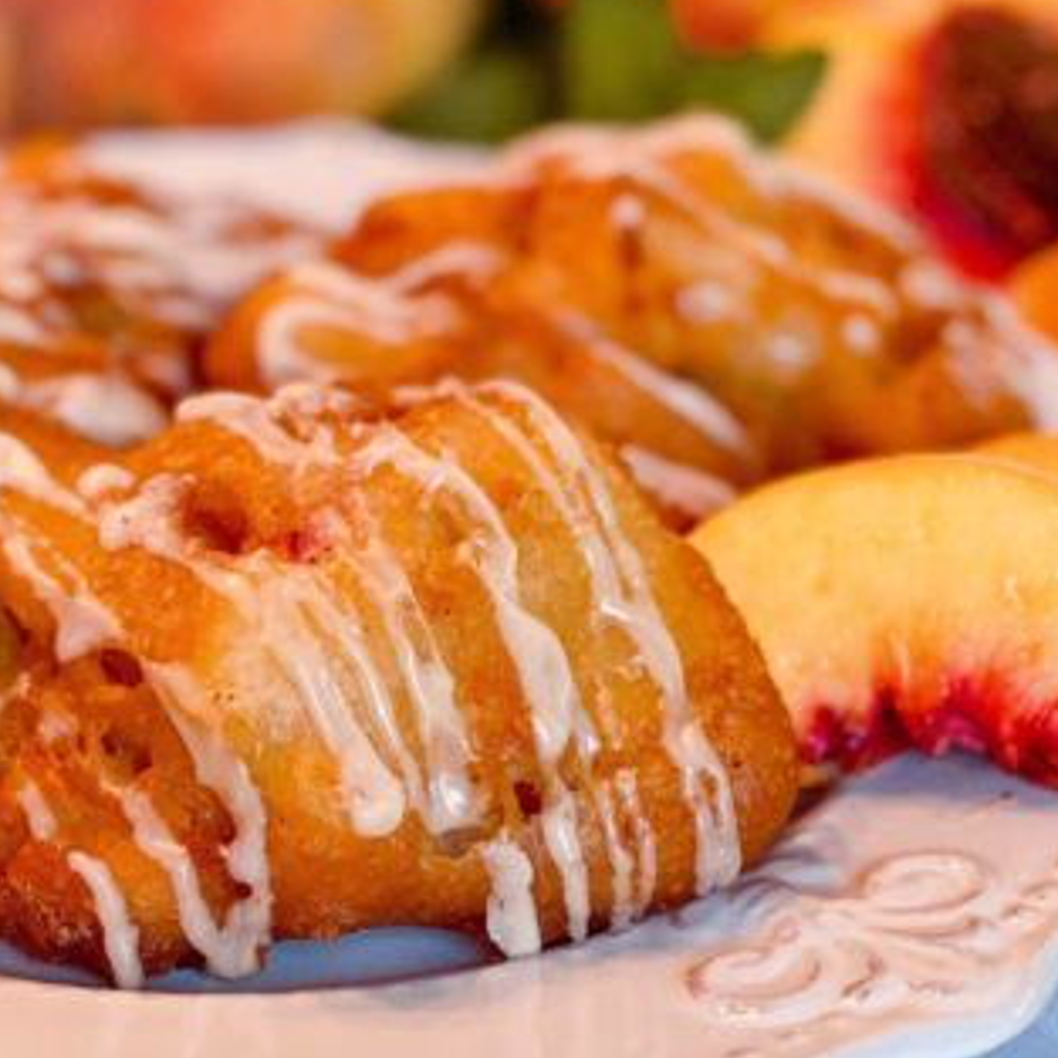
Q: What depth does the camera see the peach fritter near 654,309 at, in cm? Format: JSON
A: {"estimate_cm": 50.8}
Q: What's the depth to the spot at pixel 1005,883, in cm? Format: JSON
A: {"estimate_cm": 44.9}
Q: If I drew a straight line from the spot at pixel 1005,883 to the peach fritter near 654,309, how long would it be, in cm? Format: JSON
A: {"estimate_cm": 8.7}
